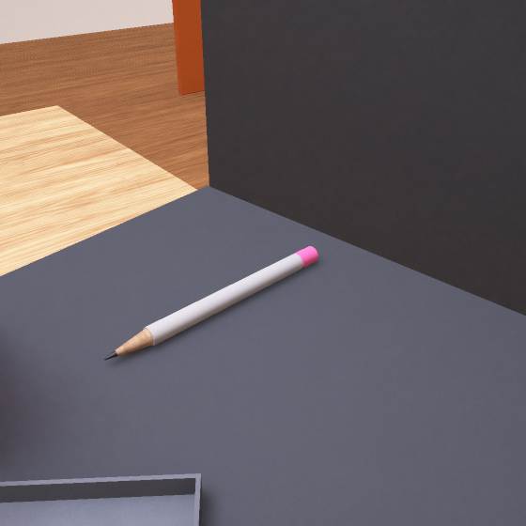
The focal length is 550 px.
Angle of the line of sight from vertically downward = 57 degrees
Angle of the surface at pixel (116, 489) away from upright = 0 degrees
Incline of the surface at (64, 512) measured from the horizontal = 0 degrees
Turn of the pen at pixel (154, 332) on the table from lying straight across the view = 42 degrees
